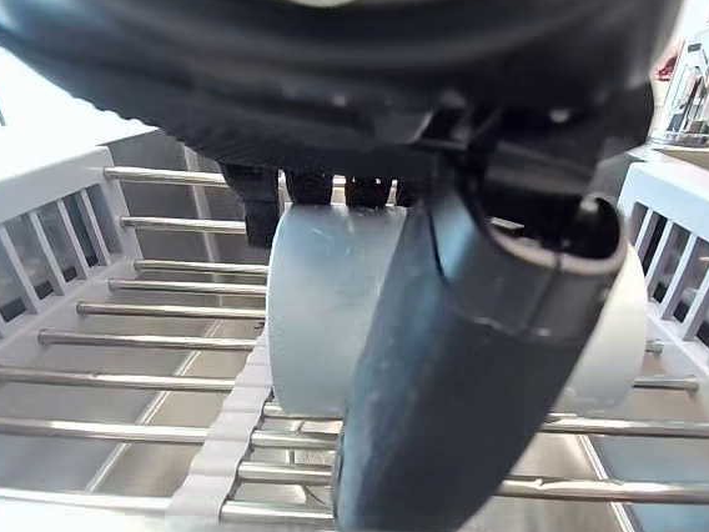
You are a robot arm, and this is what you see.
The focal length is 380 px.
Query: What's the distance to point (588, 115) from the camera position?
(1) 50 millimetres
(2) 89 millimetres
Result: 1
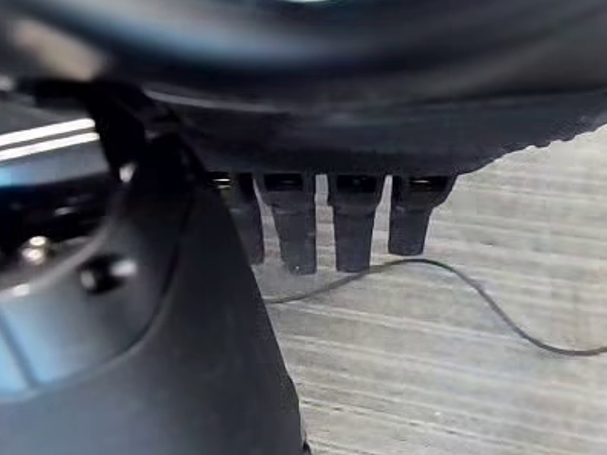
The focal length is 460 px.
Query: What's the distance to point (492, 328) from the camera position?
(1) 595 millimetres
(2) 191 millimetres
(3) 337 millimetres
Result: 1
